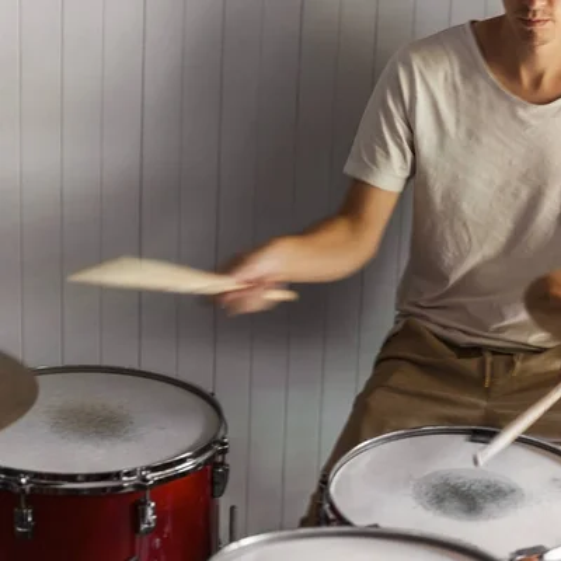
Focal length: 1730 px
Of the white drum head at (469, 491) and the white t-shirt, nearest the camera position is the white drum head.
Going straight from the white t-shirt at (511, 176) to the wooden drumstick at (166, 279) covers 0.7m.
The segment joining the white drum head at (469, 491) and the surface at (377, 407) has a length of 0.4m.
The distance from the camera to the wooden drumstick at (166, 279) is 2.3m.
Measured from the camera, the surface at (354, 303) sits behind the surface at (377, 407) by 0.4m.
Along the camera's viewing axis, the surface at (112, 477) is 2.4m out.
